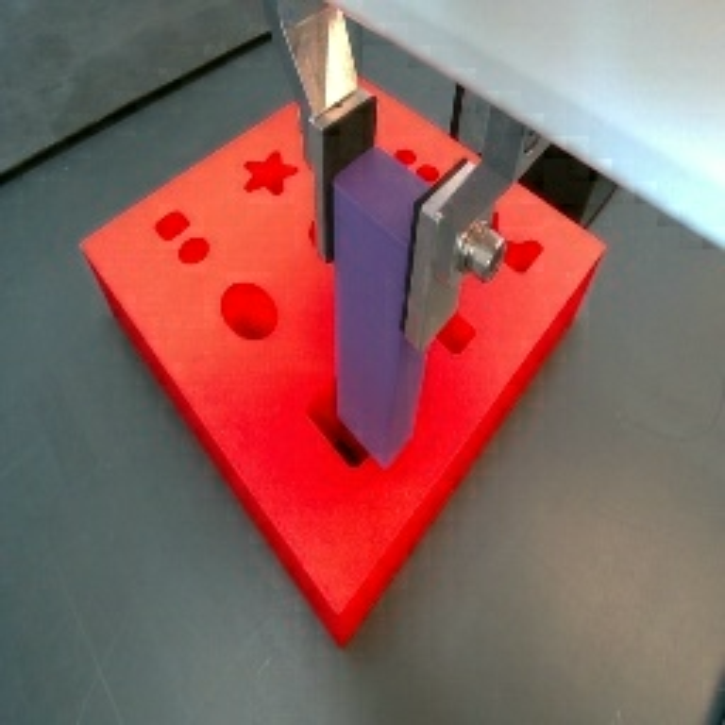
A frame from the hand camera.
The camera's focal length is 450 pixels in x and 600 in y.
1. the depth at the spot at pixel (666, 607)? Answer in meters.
The depth is 0.219m.
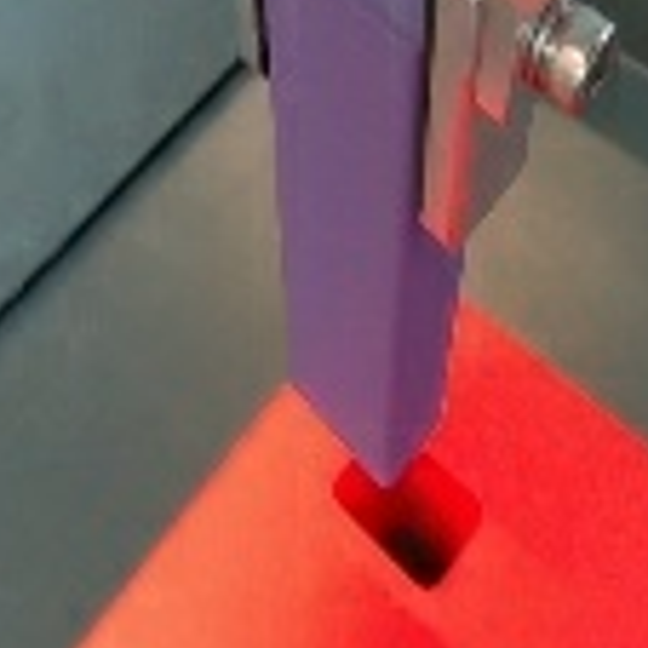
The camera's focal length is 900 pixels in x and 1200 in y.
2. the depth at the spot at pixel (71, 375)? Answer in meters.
The depth is 0.336m.
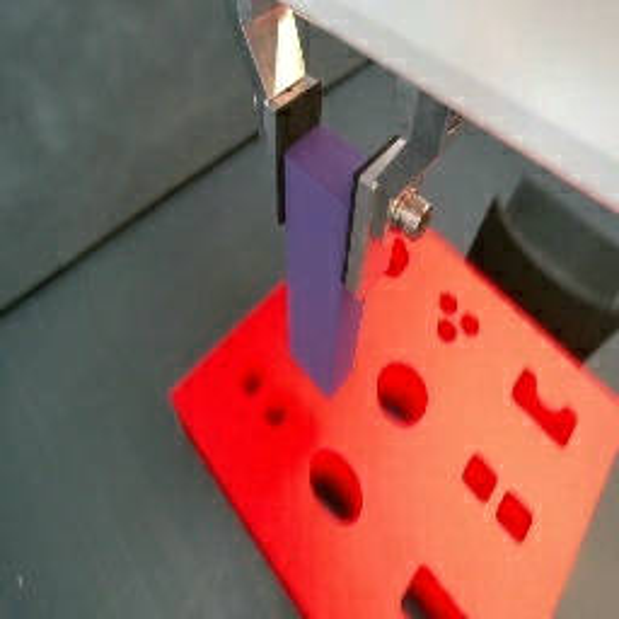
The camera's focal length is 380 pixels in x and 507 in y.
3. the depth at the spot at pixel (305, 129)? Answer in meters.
The depth is 0.138m.
